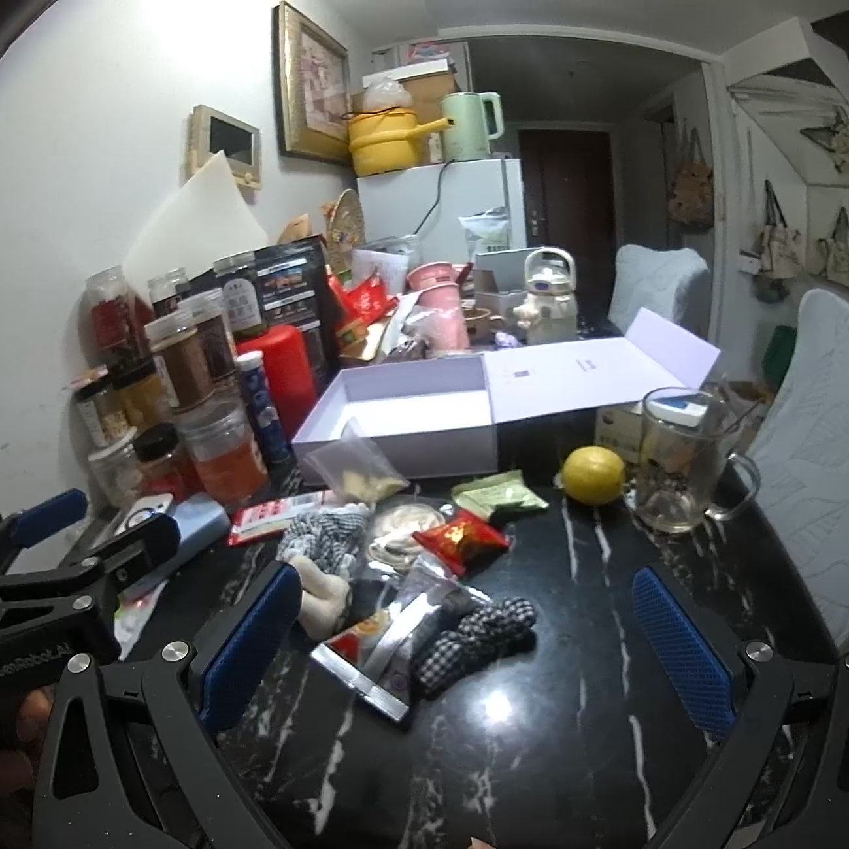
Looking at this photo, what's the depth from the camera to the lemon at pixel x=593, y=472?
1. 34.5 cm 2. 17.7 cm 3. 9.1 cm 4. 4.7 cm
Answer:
1
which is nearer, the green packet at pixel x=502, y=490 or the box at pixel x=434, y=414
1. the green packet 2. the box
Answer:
1
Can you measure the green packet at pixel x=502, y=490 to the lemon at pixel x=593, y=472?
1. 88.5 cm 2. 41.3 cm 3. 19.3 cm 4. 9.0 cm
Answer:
4
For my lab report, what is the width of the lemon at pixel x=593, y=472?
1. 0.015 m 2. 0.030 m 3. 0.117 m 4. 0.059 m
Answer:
4
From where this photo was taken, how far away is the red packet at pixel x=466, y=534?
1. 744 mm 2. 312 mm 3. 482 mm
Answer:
2
